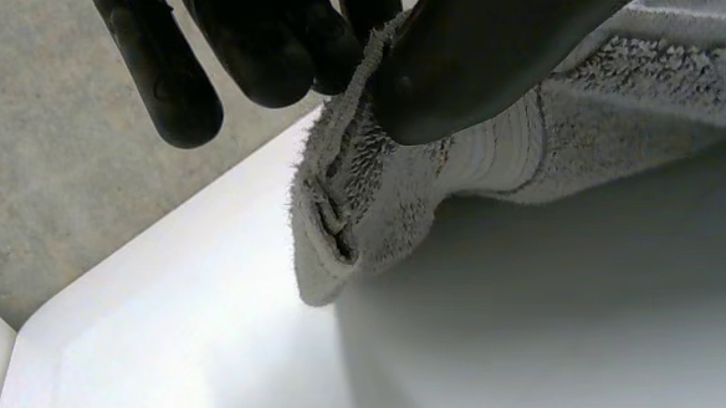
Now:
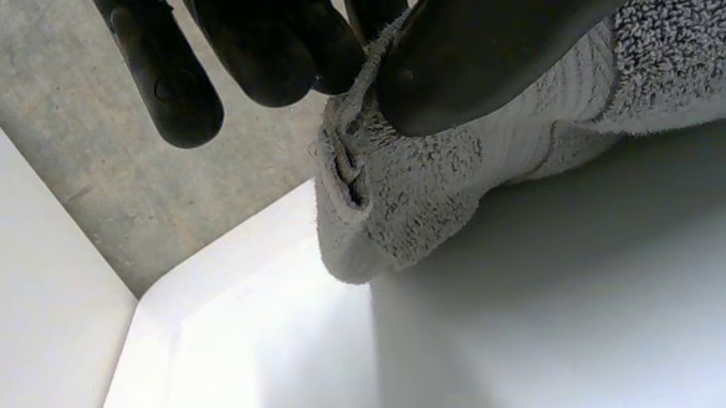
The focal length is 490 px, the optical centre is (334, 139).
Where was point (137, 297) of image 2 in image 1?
[15, 330]
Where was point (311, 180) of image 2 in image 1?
[183, 206]
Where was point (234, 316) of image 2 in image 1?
[113, 341]
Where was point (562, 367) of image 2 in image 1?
[338, 360]
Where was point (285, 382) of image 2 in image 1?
[155, 392]
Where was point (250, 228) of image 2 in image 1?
[127, 254]
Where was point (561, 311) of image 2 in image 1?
[345, 320]
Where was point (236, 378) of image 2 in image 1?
[115, 395]
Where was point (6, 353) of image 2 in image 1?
out of view
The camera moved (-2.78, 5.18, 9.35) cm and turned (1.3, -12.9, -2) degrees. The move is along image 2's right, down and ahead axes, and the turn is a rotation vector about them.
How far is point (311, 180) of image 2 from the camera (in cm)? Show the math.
Same point in image 1: (183, 206)
Lens distortion: small
With the camera's turn undone = (183, 206) rotated by (-1.3, 12.9, 2) degrees = (295, 211)
Parallax in y = 211 - 180 = 31 px
Pixels from centre = 211 - 139 = 72 px
Depth = (focal length · move down - pixels from centre · move ahead) / parallax = (490 · 5.18 - 72 · 9.35) / 31 = (2538.2 - 673.2) / 31 = 1865 / 31 = 60.2 cm
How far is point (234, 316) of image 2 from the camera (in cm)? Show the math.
Same point in image 1: (113, 341)
Lens distortion: small
With the camera's turn undone = (113, 341) rotated by (-1.3, 12.9, 2) degrees = (228, 334)
Parallax in y = 334 - 316 = 18 px
Pixels from centre = 334 - 139 = 195 px
Depth = (focal length · move down - pixels from centre · move ahead) / parallax = (490 · 5.18 - 195 · 9.35) / 18 = (2538.2 - 1823.25) / 18 = 714.95 / 18 = 39.7 cm
